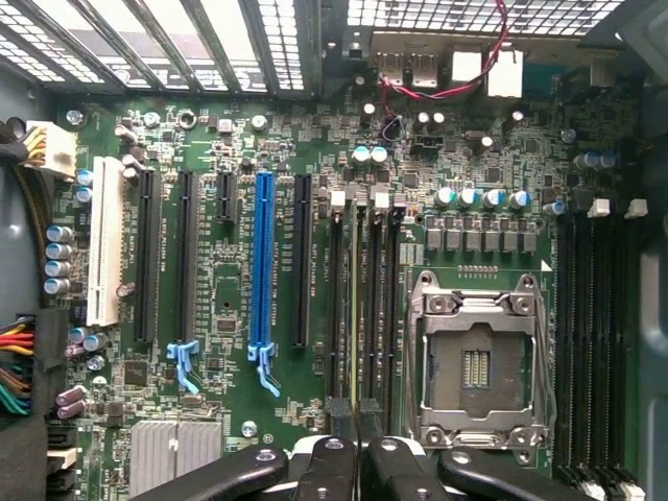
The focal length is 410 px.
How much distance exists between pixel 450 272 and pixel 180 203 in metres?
0.149

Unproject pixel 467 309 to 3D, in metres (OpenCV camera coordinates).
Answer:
(0.071, 0.029, 0.217)

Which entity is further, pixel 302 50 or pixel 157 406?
pixel 157 406

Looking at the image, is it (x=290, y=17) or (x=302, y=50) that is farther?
(x=302, y=50)

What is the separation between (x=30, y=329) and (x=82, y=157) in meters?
0.093

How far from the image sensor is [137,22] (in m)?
0.155

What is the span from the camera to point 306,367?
0.221 m

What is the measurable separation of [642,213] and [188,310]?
0.792 feet

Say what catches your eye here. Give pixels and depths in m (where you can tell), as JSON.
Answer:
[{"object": "cpu socket", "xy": [480, 360], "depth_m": 0.222}, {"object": "ram", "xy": [355, 314]}]

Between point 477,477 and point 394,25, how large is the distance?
184mm

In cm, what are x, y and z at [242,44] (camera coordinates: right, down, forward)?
(-3.9, -9.1, 17.6)

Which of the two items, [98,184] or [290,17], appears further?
[98,184]

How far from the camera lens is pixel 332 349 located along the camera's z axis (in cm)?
22.0

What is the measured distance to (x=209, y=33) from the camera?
6.42 inches

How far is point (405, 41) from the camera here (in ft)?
0.645

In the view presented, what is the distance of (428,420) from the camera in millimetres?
217

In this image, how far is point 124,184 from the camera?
219mm

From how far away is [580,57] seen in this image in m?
0.207
